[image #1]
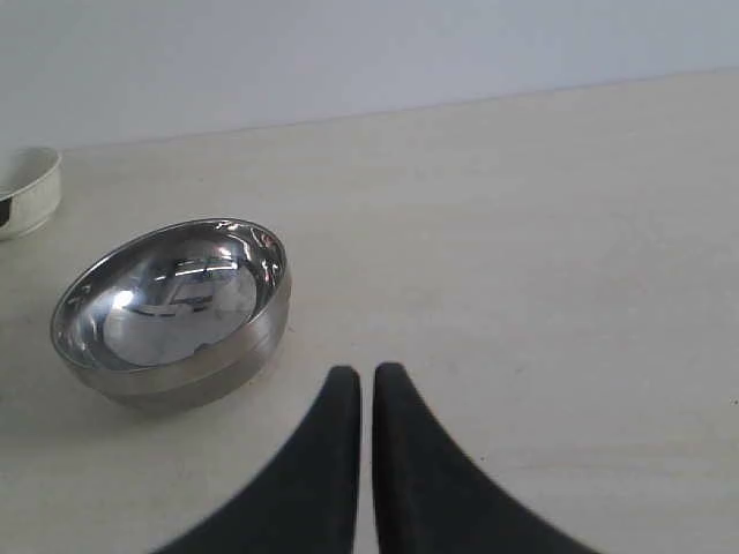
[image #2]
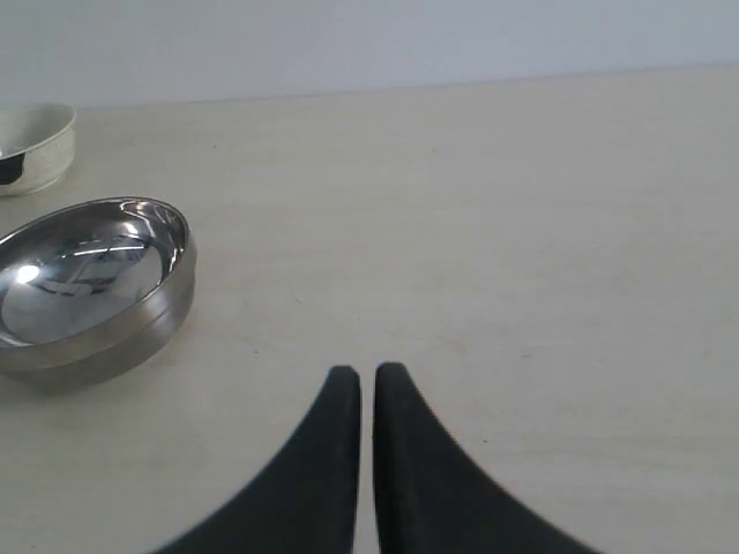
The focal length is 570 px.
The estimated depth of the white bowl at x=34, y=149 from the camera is 51 centimeters.
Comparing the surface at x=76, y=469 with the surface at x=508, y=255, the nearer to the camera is the surface at x=76, y=469.
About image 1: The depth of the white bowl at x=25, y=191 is 52 centimeters.
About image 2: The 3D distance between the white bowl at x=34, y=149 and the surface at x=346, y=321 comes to 34 centimeters.
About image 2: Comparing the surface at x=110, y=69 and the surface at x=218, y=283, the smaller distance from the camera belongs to the surface at x=218, y=283.
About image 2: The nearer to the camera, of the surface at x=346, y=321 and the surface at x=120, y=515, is the surface at x=120, y=515.
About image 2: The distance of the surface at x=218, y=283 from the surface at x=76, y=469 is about 15 centimeters.
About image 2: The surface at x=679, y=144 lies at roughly 50 centimeters from the camera.
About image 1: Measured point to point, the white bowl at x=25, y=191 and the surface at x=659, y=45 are 65 centimeters apart.
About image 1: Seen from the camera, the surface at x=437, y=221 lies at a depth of 47 centimeters.
